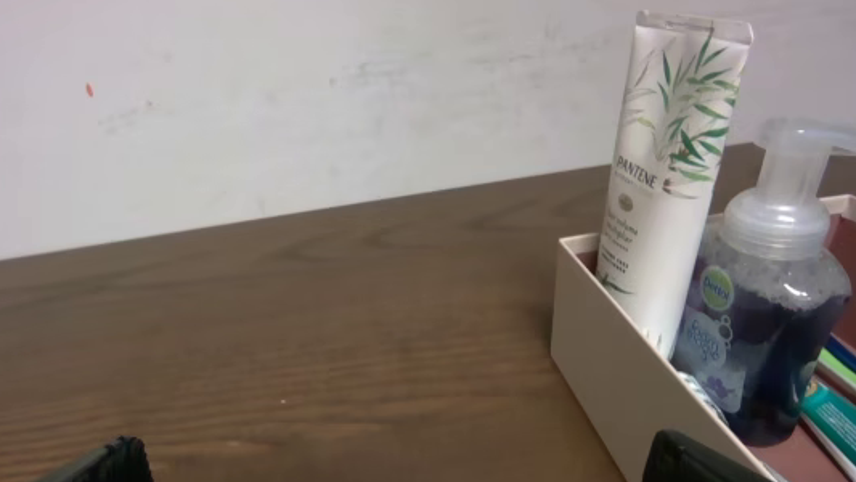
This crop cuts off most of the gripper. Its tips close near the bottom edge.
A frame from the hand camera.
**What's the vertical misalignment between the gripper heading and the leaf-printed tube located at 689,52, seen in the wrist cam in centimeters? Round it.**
up by 6

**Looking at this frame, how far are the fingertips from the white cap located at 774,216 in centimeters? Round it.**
24

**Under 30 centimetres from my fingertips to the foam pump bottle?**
Yes

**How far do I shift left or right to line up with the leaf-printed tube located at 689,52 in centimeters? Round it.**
right by 13

